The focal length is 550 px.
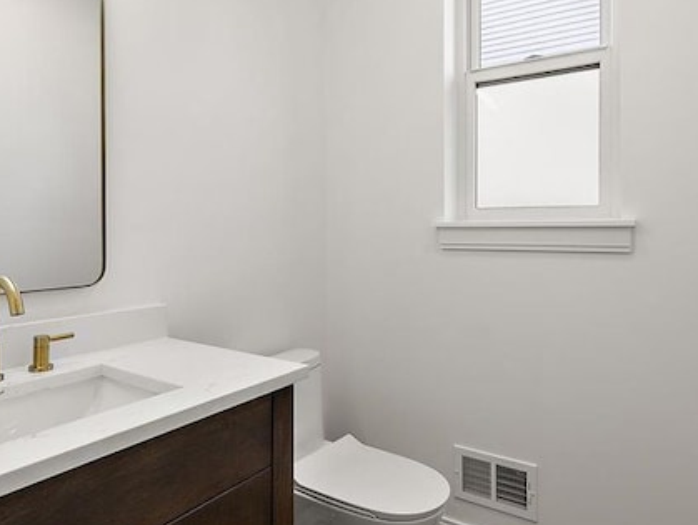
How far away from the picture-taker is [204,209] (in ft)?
5.70

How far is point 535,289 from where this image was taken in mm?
1853

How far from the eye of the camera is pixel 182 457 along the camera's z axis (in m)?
1.00

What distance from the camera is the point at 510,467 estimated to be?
1.94 metres

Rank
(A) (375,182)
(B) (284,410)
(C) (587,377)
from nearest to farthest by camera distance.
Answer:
(B) (284,410) < (C) (587,377) < (A) (375,182)

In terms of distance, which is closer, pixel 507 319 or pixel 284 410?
pixel 284 410

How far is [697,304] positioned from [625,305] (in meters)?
0.18

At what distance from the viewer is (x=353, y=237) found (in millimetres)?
2230

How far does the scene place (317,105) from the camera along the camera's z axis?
2.23 meters

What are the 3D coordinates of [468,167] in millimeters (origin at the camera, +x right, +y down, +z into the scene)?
(452, -363, 2079)

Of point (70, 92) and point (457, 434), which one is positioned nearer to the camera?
point (70, 92)

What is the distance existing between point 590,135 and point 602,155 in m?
0.08

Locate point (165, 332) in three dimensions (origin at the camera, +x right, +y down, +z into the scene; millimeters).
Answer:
(-536, 201, 1601)

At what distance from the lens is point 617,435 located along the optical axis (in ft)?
5.74

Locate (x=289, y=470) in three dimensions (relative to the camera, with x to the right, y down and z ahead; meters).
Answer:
(-0.14, 0.46, 1.26)

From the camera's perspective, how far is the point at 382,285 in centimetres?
217

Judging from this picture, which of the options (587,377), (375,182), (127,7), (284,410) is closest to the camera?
(284,410)

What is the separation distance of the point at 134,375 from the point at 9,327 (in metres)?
0.31

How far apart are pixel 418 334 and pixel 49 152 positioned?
1383mm

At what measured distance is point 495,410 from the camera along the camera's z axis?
196 cm

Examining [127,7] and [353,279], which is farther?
[353,279]

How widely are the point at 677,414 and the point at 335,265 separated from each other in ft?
4.14

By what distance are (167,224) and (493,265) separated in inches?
43.0
